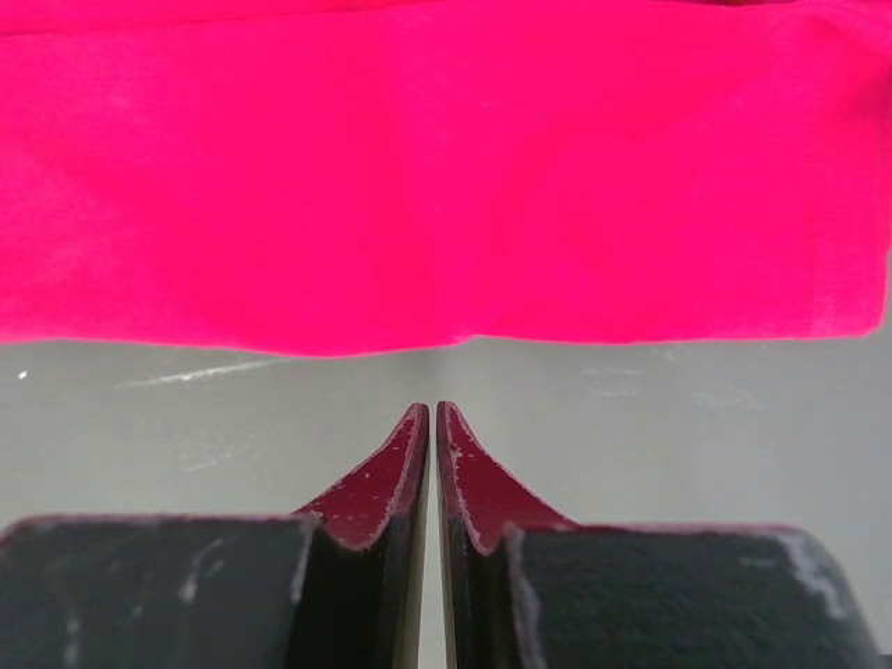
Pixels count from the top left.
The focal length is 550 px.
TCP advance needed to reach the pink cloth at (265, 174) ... 0.070 m
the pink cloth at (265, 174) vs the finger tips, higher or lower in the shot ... higher
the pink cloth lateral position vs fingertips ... 0.053 m left
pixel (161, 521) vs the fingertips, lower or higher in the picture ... lower
